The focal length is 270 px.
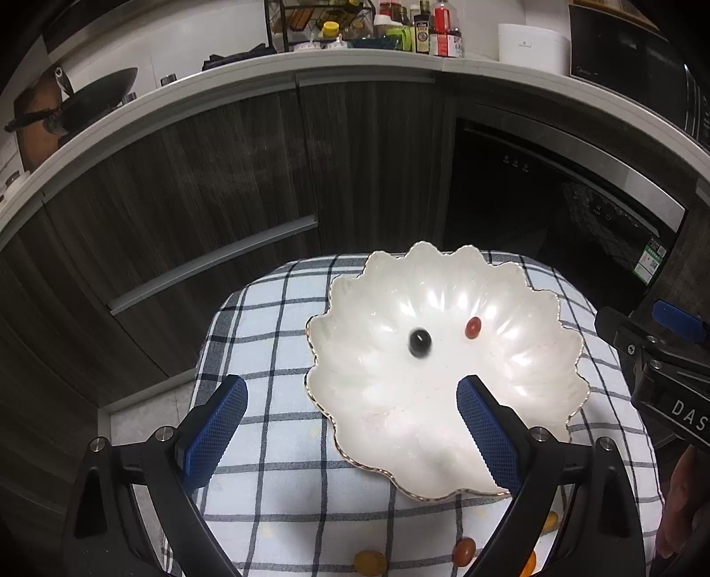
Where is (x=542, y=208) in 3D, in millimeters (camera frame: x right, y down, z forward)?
(422, -207, 472)

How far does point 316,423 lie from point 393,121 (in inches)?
25.40

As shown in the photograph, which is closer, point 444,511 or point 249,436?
point 444,511

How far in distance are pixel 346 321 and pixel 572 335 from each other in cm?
25.5

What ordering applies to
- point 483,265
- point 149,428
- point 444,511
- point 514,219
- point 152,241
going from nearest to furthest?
1. point 444,511
2. point 483,265
3. point 152,241
4. point 514,219
5. point 149,428

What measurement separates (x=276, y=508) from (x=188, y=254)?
1.789 ft

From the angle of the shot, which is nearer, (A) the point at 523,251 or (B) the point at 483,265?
(B) the point at 483,265

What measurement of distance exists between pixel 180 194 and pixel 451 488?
62.0 cm

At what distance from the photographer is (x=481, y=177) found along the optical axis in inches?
23.35

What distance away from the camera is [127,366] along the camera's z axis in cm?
60.2

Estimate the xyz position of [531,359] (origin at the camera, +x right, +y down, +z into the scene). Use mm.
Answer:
(208, 66, 262)

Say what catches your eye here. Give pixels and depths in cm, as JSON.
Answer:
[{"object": "blue-and-white checked cloth", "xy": [275, 337], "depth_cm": 32.7}, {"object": "white scalloped bowl", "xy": [444, 400], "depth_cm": 25.5}]

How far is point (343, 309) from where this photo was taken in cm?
29.4

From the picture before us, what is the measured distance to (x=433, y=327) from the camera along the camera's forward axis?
321 mm

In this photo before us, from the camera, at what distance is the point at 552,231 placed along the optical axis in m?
0.473

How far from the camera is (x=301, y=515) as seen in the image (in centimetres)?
18.7

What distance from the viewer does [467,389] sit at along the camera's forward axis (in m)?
0.101

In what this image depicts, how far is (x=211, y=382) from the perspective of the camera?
0.919 ft
